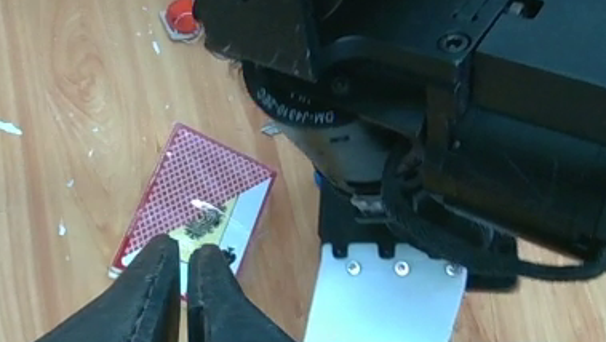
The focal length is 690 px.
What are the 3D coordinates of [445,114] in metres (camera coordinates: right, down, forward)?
(0.035, -0.014, 0.180)

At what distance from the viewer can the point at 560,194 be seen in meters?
0.176

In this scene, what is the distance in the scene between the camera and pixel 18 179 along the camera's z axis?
1.160ft

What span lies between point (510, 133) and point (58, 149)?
0.265 meters

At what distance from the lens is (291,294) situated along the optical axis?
0.399 metres

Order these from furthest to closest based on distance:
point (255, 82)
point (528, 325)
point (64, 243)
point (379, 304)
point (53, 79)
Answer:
point (528, 325) > point (53, 79) > point (64, 243) > point (379, 304) > point (255, 82)

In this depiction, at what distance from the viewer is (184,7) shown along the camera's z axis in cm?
41.9

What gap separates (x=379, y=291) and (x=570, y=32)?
15.9cm

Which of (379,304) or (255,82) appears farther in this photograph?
(379,304)

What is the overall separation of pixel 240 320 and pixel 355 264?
209 mm

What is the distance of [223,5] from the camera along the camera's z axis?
6.86 inches

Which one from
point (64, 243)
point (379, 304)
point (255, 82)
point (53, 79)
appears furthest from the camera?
point (53, 79)

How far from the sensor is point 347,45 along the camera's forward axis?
7.06 inches

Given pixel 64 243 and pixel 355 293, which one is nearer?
pixel 355 293

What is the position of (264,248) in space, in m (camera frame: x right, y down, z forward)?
(-0.024, 0.045, 0.400)

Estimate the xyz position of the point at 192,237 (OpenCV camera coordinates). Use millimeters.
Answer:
(-60, 35, 362)

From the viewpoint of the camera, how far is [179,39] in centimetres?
41.7

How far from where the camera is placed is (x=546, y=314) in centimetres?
46.7

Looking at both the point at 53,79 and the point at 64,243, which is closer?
the point at 64,243

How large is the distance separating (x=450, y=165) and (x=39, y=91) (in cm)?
26.6

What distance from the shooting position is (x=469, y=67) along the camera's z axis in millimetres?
173

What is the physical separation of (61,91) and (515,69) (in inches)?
11.10

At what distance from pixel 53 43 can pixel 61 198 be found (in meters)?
0.093
